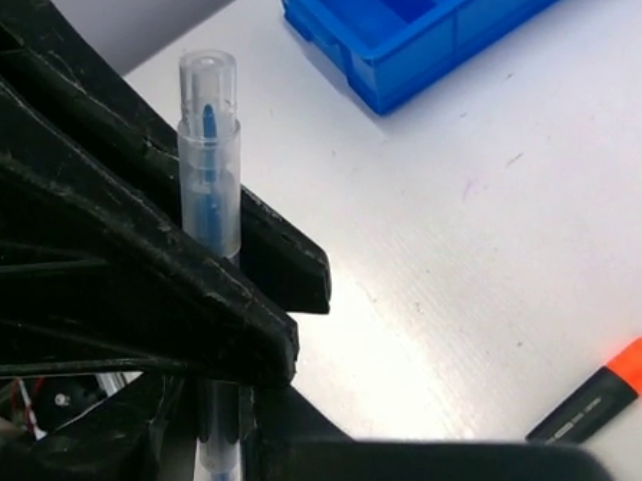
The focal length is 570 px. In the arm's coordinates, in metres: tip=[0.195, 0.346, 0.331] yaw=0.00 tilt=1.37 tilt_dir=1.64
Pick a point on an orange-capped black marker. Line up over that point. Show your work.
Orange-capped black marker: pixel (625, 379)
Spot straight below the gripper: (218, 341)
Offset right in the image ≈ 0.171 m
Offset up in the image ≈ 0.056 m (as if seen from straight overhead; perspective puts the point's pixel below the landing spot)
Image right, in the arm's axes = (cos(yaw), sin(yaw)) = (cos(0.00), sin(0.00)) = (1.000, 0.000)
Image up, in the arm's axes = (-sin(yaw), cos(yaw)) = (0.000, 1.000)
Move = offset right × image right + offset up × image up = 0.171 × (1.000, 0.000) + 0.056 × (0.000, 1.000) = (0.171, 0.056) m
Target = tip + move = (0.195, 0.346) + (0.171, 0.056) = (0.366, 0.402) m
Length of the move = √(0.171² + 0.056²) = 0.180 m
Lined up already (within 0.02 m)? 0.180 ≥ 0.02, so no
